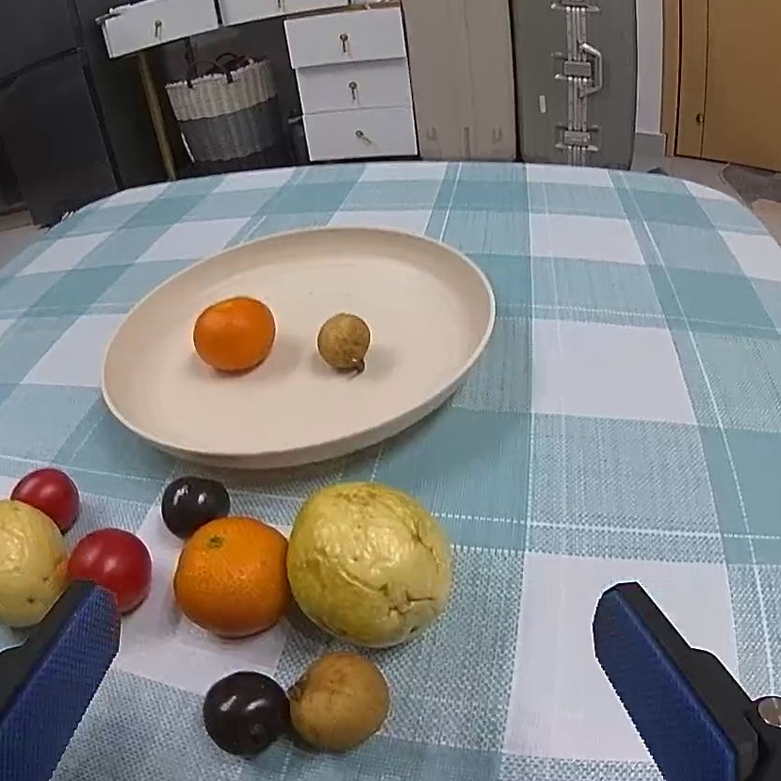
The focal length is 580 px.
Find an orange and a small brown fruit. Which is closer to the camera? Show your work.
Orange: at (233, 566), depth: about 17.9 cm
Small brown fruit: at (337, 702), depth: about 14.9 cm
Compare the depths: 14.9 < 17.9
Closer: small brown fruit
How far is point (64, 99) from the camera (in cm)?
170.2
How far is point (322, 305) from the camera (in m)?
0.344
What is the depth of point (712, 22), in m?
1.489
